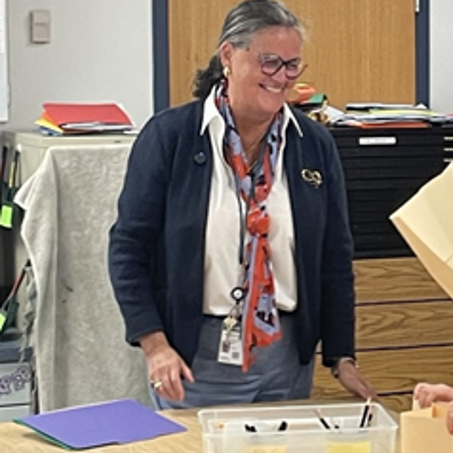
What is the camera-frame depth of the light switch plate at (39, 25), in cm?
517.2
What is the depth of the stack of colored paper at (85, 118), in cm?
489.1
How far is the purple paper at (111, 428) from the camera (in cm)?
285.2
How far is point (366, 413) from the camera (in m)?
2.605
